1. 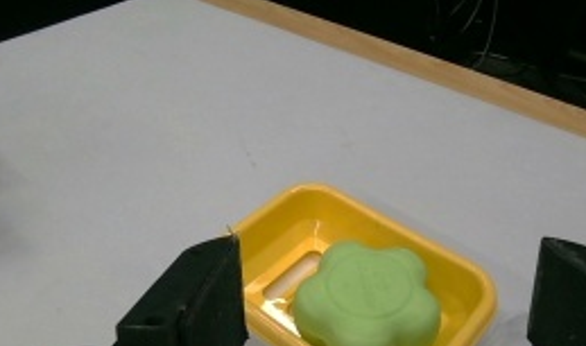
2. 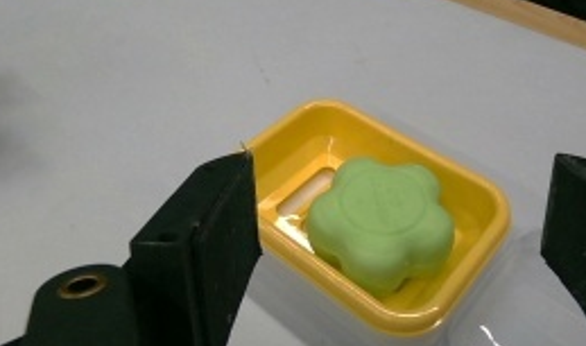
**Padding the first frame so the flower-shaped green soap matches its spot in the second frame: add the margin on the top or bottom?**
bottom

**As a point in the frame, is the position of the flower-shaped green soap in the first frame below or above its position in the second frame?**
below

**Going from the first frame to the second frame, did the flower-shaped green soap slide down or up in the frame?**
up

